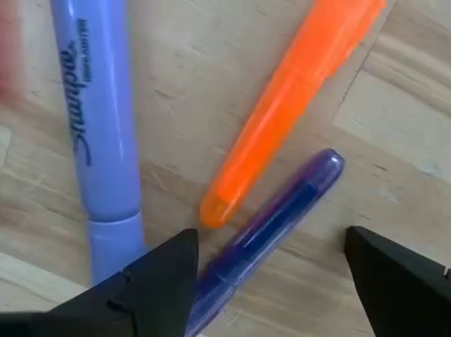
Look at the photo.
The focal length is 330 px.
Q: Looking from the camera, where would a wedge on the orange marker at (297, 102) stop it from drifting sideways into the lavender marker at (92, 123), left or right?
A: Left.
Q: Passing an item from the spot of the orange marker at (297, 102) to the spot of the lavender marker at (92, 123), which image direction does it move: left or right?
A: Left.
